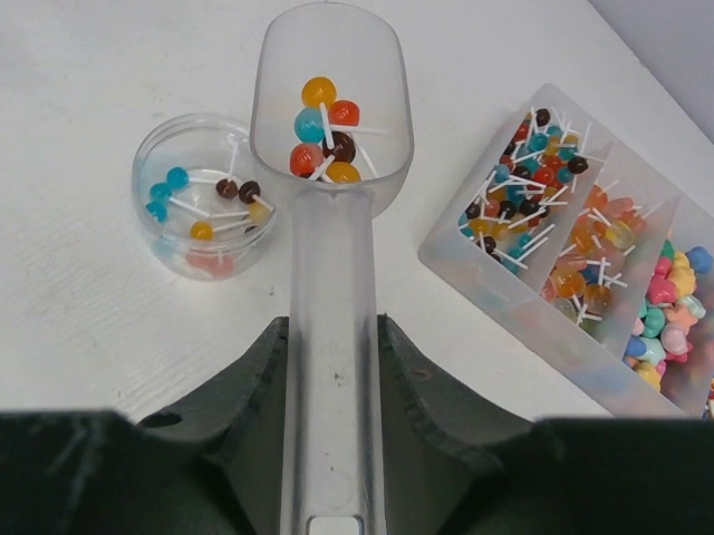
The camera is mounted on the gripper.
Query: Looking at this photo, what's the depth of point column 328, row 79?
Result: Approx. 181 mm
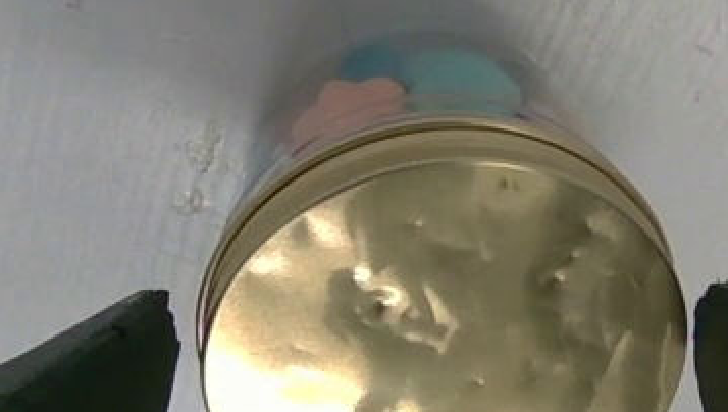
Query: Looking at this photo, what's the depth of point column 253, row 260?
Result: Approx. 138 mm
